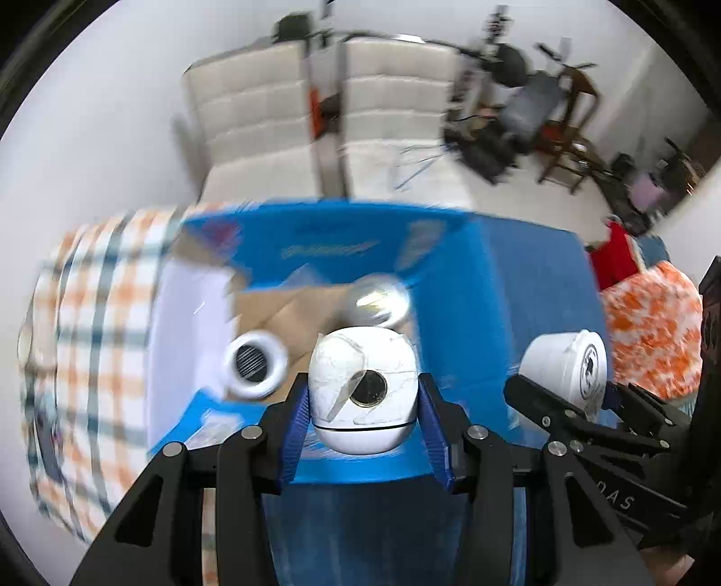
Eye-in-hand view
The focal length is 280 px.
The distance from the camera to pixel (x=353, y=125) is 82 cm.
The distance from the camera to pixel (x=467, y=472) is 6 cm.
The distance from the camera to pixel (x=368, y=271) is 34 cm.
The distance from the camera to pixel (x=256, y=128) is 76 cm.
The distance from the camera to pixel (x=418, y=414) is 10 cm.
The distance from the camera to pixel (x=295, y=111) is 74 cm.
